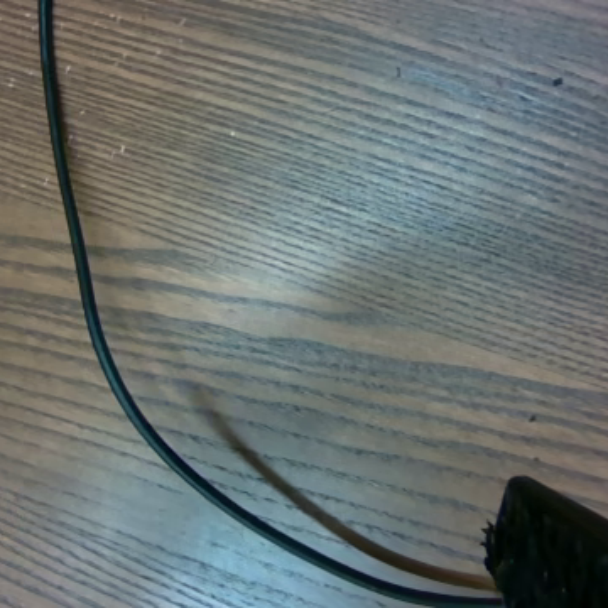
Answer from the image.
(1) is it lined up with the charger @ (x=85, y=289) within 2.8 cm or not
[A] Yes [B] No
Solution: B
